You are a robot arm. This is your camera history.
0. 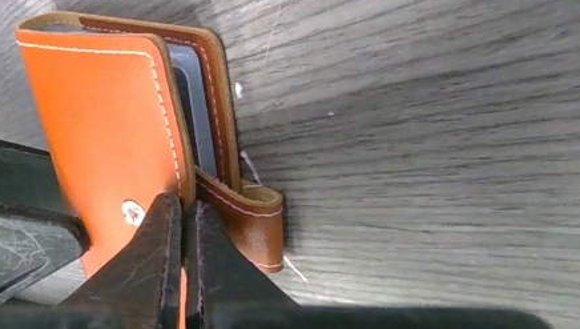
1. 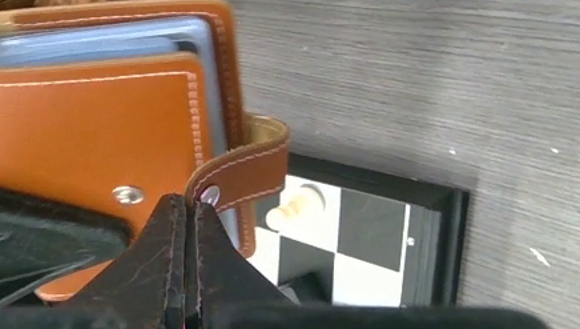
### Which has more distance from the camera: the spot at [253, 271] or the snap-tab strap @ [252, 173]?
the snap-tab strap @ [252, 173]

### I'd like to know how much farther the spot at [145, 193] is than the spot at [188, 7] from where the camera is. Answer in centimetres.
roughly 2.6 cm

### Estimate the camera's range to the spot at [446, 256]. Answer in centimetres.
roughly 29.7 cm

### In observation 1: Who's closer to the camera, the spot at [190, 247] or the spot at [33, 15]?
the spot at [190, 247]

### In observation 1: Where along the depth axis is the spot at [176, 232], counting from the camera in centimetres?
roughly 11.4 cm

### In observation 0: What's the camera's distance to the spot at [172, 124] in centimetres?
roughly 12.8 cm

